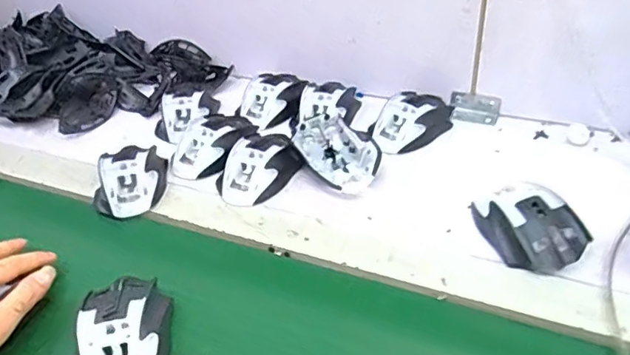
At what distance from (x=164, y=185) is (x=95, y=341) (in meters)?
0.221

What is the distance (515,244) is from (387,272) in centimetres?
11.3

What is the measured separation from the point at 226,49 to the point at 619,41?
498 mm

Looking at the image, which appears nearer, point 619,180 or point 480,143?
point 619,180

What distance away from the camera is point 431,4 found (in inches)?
24.01

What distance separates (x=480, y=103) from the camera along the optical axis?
66.2 cm

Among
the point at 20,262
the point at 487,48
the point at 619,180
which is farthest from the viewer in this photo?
the point at 487,48

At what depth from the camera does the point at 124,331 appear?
16.50 inches

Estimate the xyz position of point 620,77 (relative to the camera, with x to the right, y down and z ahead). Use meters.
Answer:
(0.325, -0.107, 0.573)

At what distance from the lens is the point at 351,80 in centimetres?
72.2

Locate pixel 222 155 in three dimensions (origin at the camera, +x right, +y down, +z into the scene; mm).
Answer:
(-103, -24, 603)

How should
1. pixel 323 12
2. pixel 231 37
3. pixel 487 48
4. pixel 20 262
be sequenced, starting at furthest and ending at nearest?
1. pixel 231 37
2. pixel 323 12
3. pixel 487 48
4. pixel 20 262

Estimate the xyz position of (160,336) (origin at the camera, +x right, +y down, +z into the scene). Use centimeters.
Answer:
(-12.4, 12.7, 43.1)

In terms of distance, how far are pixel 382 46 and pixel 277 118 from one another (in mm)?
159

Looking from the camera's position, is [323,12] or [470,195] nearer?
[470,195]

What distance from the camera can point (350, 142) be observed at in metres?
0.602

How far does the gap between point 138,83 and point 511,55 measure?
49.8 cm

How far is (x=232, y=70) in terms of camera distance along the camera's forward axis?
0.782 m

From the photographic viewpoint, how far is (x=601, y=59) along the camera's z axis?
0.575 m

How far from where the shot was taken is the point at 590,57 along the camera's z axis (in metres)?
0.581

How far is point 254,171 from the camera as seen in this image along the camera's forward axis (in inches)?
22.42

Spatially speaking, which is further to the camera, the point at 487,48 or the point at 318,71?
the point at 318,71

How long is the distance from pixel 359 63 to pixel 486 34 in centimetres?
16.4
